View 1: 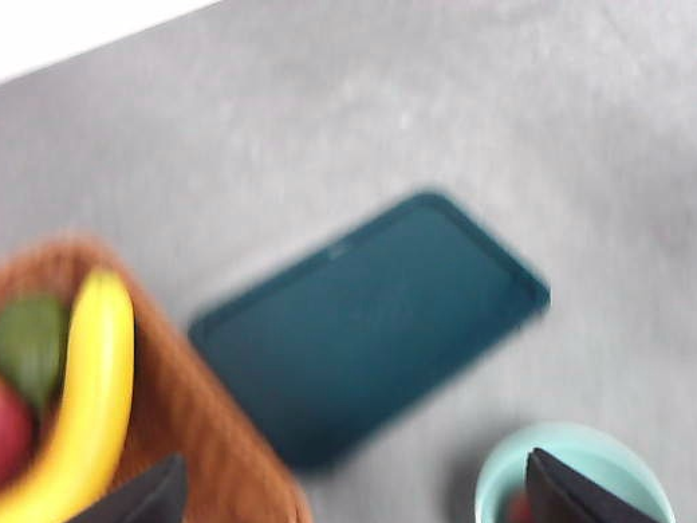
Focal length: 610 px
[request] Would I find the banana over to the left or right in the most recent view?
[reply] left
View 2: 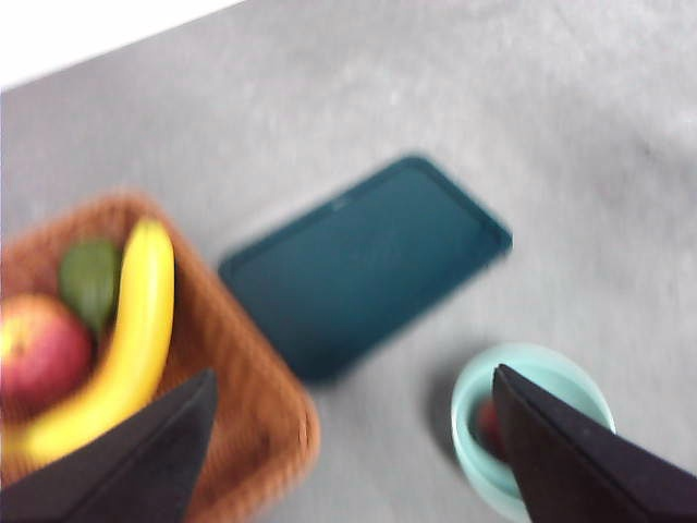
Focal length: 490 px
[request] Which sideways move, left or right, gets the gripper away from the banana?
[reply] right
